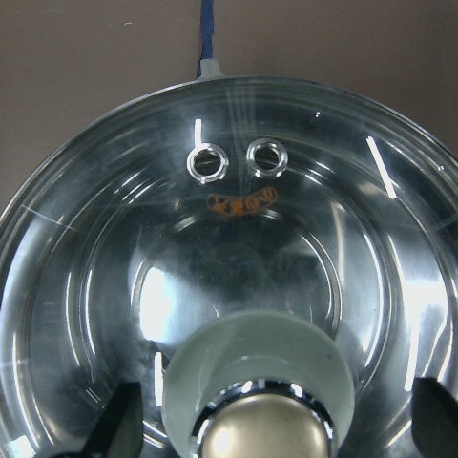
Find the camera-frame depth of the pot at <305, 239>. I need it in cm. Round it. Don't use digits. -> twenty-eight centimetres
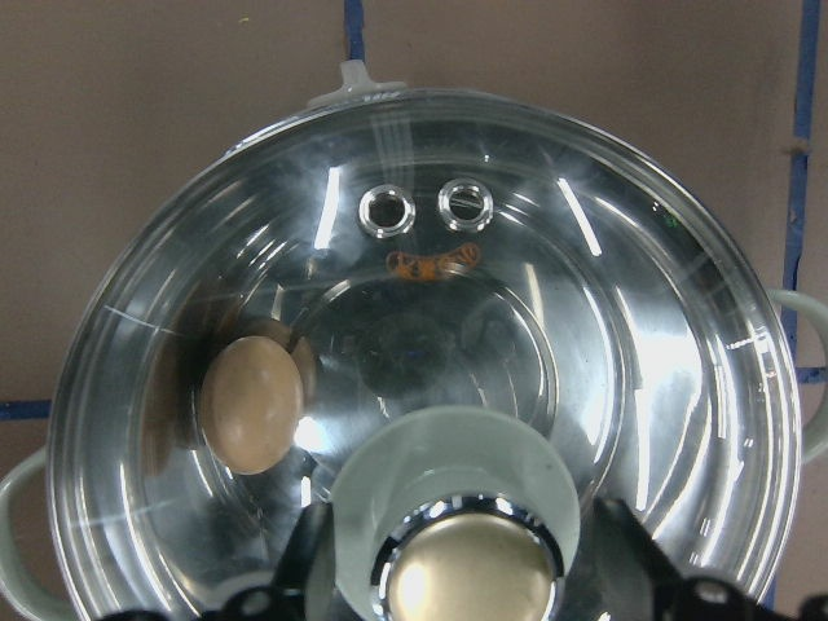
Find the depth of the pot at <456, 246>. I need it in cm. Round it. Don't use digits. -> twenty-seven centimetres
